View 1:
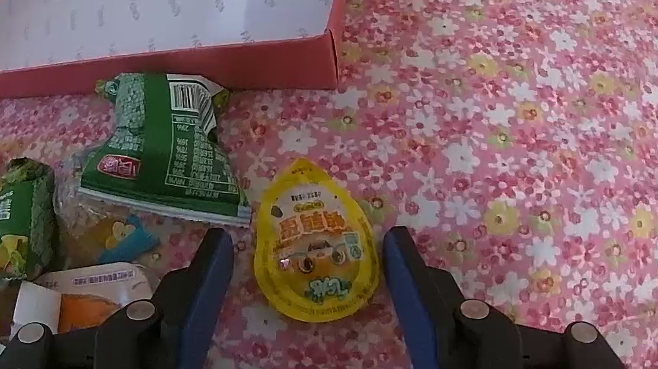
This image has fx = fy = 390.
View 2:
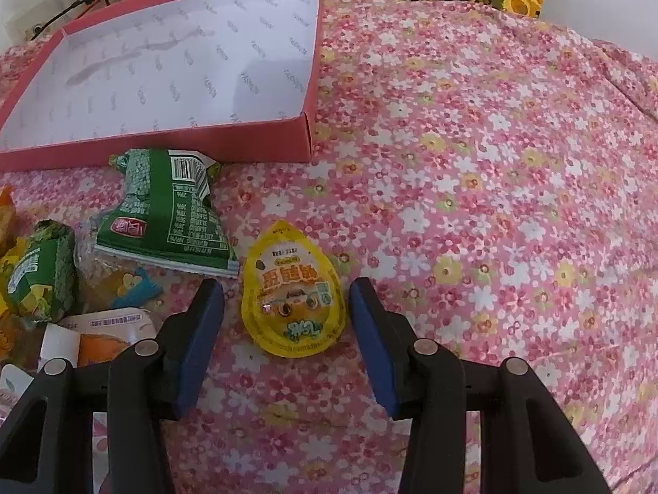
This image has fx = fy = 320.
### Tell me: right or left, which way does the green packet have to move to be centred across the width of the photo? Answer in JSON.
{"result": "right"}

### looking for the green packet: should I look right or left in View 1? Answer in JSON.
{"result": "left"}

